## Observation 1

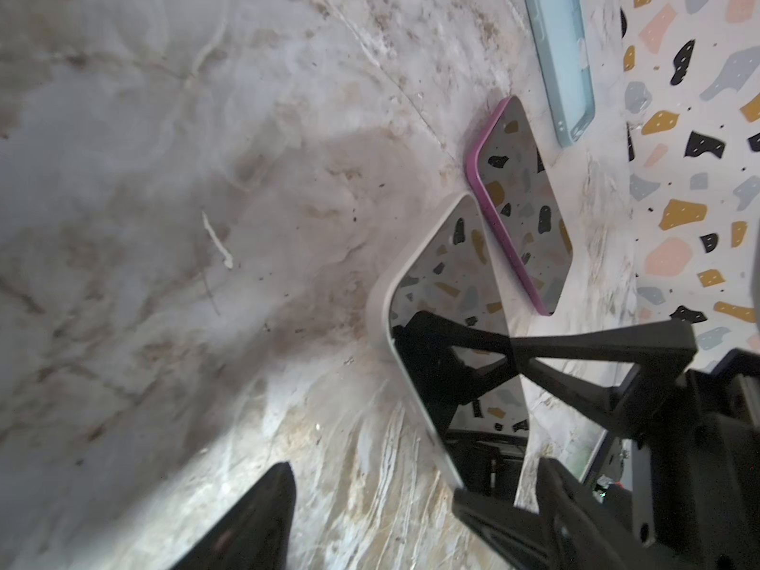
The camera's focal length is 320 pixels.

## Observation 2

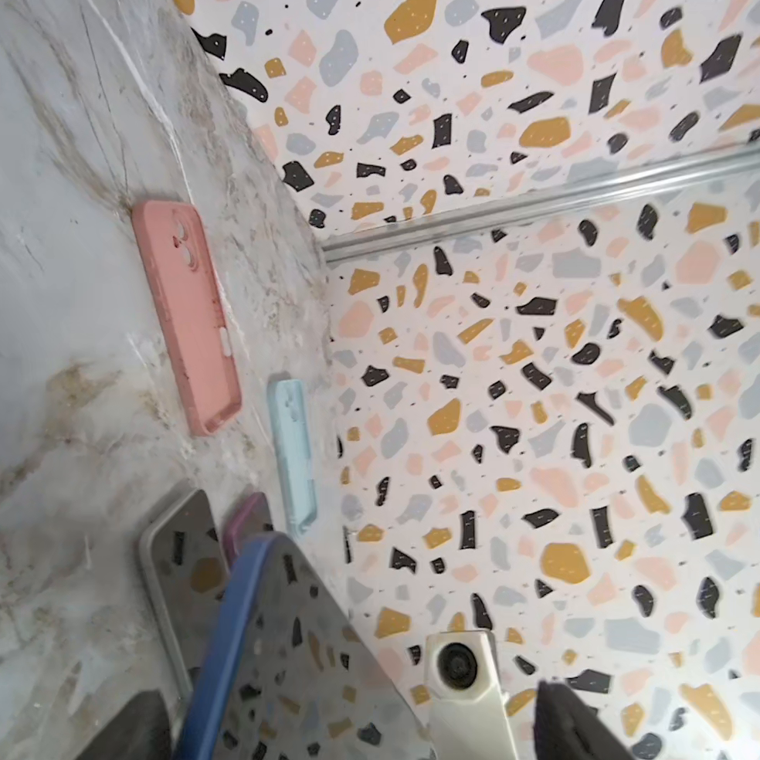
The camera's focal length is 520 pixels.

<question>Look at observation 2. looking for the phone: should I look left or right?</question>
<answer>left</answer>
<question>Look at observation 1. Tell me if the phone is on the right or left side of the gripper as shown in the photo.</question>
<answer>right</answer>
